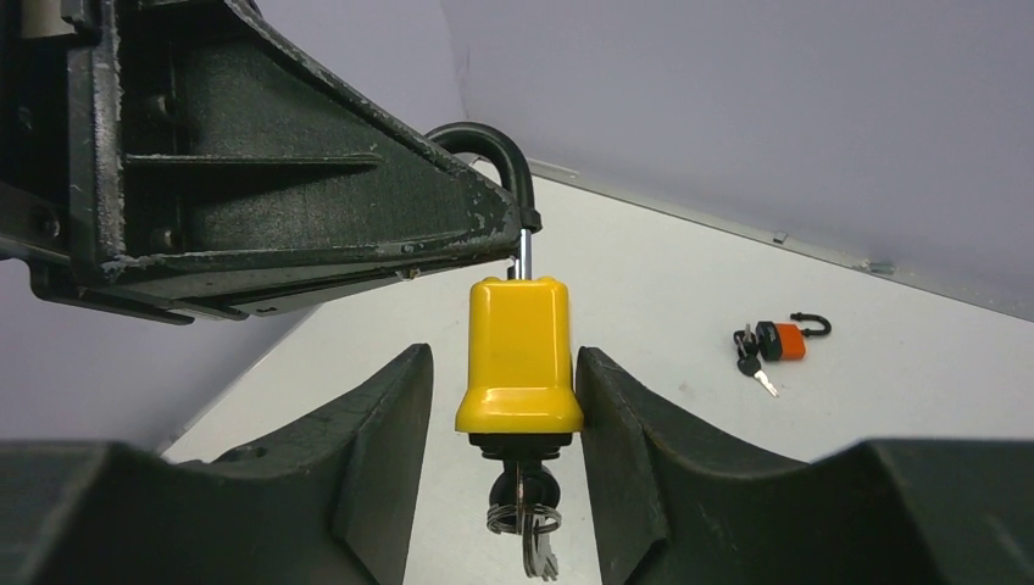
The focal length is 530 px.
Tell me which of the key at pixel <748, 365> and the glossy yellow padlock at pixel <518, 401> is more distant from the lens. key
What is the longest dimension of the glossy yellow padlock at pixel <518, 401>? Answer in mm. Number only. 33
Is the width of the glossy yellow padlock at pixel <518, 401> above 50 millimetres? (Y/N) N
